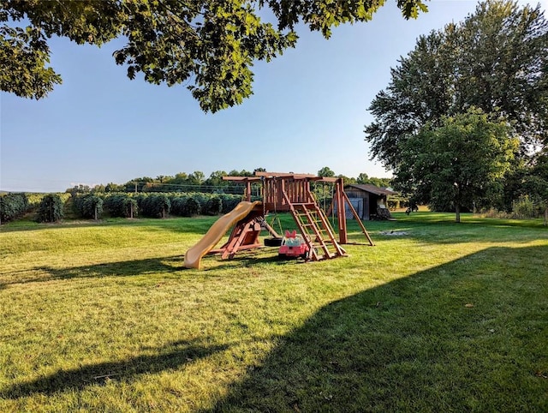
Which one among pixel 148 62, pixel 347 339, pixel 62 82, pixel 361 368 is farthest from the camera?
pixel 62 82

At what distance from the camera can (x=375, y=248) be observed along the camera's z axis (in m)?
9.67

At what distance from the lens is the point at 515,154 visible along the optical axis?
23125 millimetres

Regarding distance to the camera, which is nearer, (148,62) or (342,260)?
(148,62)

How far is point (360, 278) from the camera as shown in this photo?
605 cm

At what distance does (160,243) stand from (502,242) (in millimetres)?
12033

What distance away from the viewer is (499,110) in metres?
23.8

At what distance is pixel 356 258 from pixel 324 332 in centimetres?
492

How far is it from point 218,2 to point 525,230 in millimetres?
17159

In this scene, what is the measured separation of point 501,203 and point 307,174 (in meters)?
16.7

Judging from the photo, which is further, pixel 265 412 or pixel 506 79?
pixel 506 79

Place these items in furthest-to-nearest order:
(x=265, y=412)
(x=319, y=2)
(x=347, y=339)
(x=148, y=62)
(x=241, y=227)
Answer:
(x=241, y=227) → (x=148, y=62) → (x=319, y=2) → (x=347, y=339) → (x=265, y=412)

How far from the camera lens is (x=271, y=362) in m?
2.82

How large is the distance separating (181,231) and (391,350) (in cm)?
1334

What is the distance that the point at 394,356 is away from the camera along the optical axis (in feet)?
9.53

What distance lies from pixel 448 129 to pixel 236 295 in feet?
62.8

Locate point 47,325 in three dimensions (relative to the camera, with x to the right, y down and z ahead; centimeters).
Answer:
(-276, 144, 391)

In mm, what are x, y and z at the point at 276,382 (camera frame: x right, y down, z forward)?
(17, 1377, 2514)

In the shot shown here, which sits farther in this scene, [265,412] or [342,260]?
[342,260]

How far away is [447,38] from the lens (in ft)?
81.9

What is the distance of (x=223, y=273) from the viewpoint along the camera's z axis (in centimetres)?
670

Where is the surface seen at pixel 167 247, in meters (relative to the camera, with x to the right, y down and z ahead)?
(-3.64, 1.39, 10.95)

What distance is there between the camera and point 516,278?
5.78m
